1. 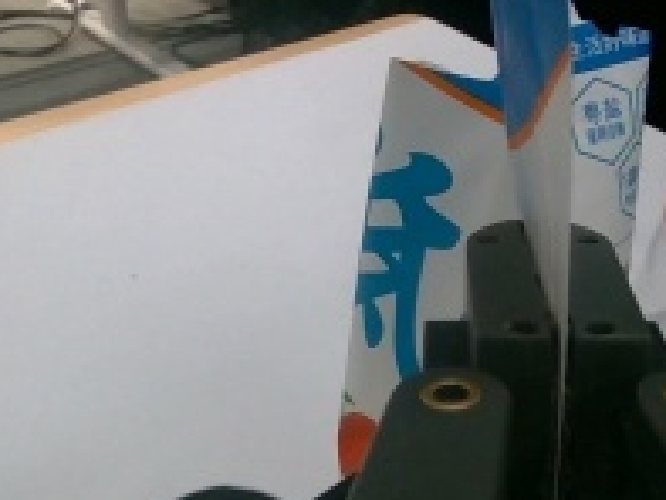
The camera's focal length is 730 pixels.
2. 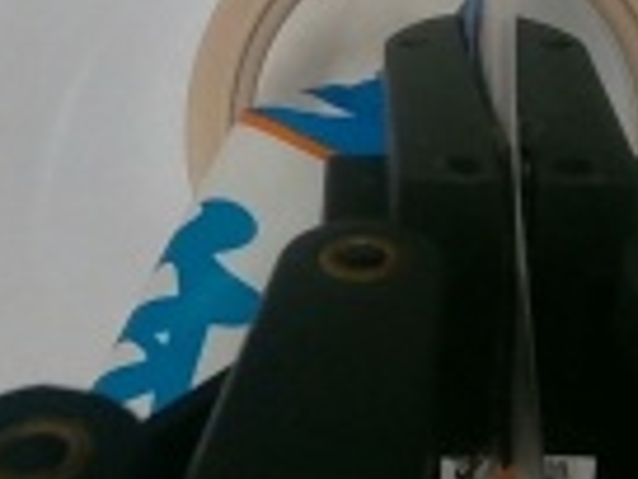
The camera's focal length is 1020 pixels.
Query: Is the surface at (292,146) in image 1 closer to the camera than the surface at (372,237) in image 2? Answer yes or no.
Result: No
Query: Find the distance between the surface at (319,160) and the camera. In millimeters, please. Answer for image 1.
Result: 438
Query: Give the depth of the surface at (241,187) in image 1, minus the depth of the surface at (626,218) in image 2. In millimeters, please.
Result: 325
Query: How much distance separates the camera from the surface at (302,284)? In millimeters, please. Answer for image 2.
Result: 76
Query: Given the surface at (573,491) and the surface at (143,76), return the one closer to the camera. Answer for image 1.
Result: surface at (573,491)
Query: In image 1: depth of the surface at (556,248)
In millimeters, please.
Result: 91
